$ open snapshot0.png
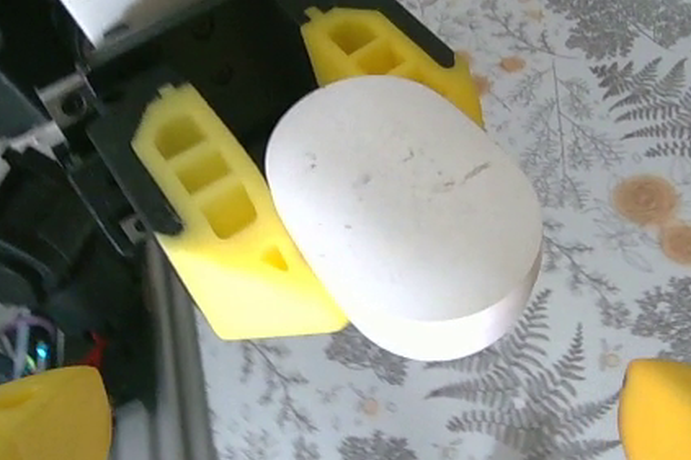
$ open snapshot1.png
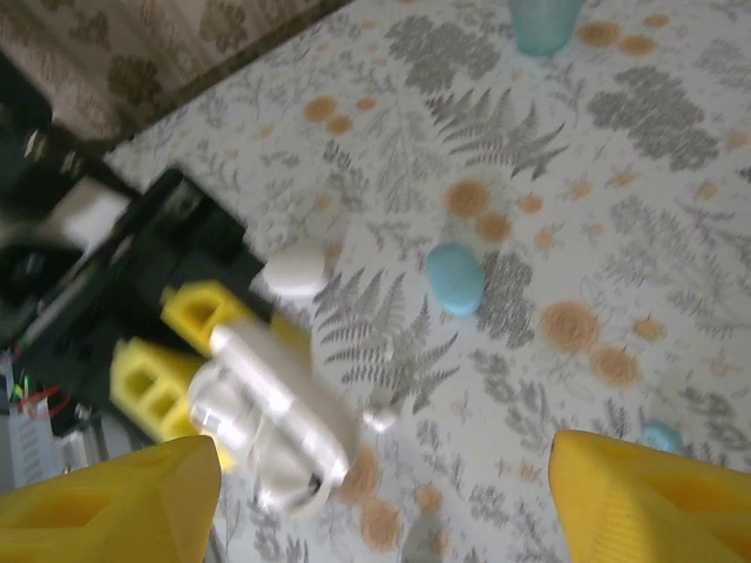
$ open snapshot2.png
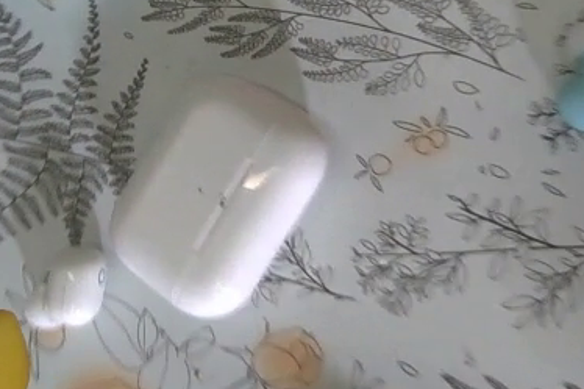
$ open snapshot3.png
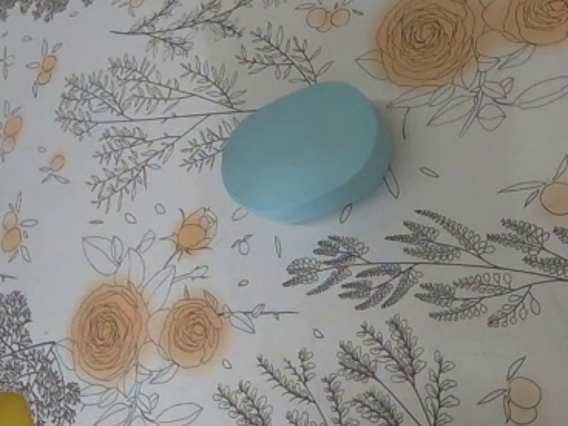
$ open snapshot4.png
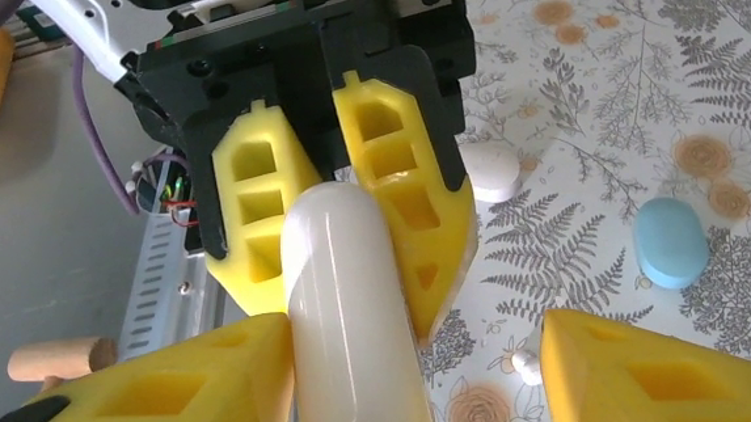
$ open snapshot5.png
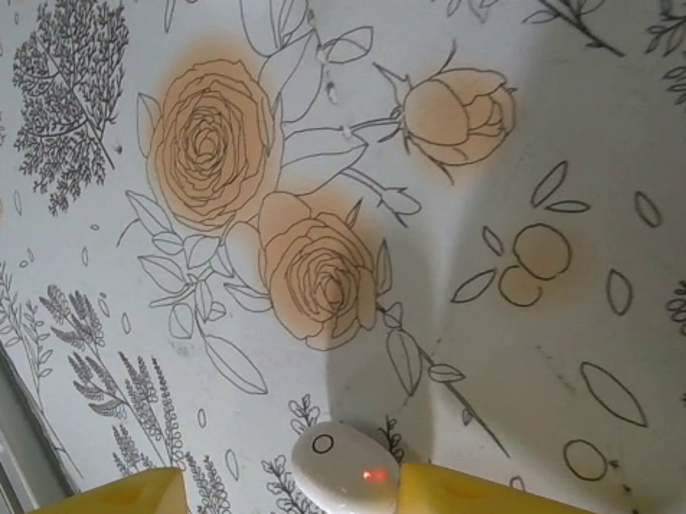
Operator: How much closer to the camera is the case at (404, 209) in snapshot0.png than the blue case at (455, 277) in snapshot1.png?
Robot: 244 millimetres
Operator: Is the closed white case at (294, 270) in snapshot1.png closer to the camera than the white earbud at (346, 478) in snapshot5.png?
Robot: no
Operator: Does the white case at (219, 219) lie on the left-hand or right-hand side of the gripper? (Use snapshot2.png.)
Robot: left
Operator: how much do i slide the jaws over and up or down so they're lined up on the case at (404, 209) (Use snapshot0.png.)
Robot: 7 millimetres to the right, 15 millimetres up
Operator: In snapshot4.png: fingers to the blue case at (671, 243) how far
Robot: 285 millimetres
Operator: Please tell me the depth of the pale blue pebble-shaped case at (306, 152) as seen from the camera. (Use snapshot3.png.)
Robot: 201 millimetres
